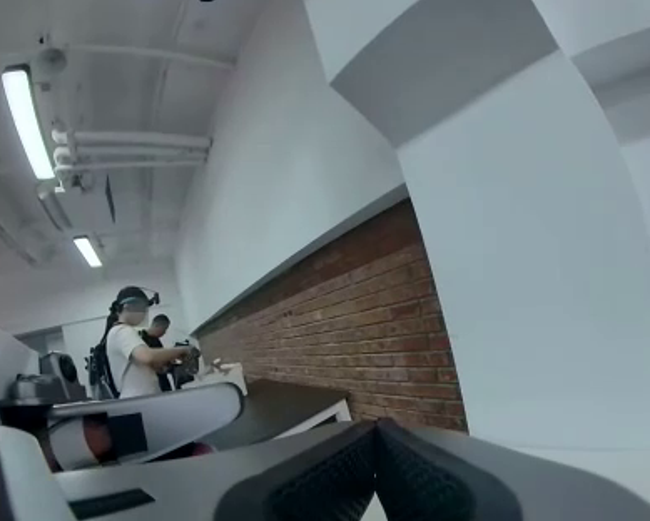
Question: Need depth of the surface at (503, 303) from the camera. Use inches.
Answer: 14.4 in

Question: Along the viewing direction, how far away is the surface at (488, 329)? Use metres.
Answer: 0.389 m

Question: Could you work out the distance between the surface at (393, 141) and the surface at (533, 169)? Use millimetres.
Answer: 304 mm

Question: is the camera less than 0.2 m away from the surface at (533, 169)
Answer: no

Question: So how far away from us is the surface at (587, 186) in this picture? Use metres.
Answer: 0.250 m

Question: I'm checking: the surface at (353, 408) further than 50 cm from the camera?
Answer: yes

